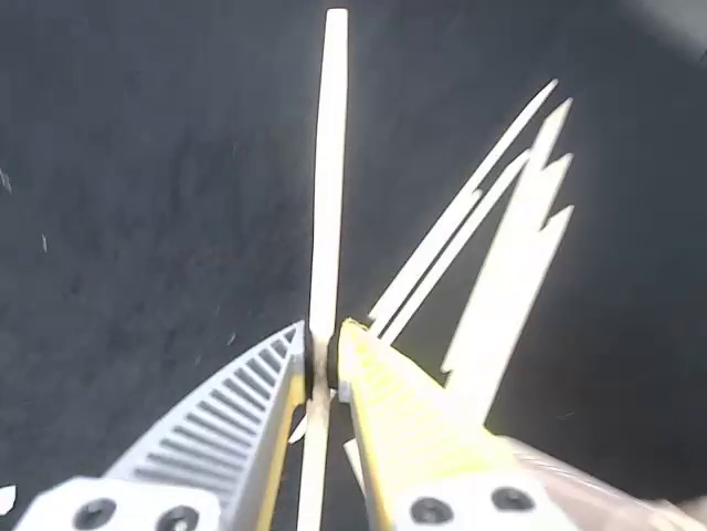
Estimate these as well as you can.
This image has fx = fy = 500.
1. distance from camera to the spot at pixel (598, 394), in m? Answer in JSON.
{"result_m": 0.324}
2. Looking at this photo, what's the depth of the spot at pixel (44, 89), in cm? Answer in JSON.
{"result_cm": 32.4}
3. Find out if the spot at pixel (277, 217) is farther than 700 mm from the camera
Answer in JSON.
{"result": false}
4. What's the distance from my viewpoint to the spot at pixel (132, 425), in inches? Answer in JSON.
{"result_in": 11.9}
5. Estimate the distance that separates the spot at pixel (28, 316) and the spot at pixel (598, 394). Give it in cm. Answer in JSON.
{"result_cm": 36.1}
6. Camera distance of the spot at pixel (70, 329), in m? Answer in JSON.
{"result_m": 0.307}
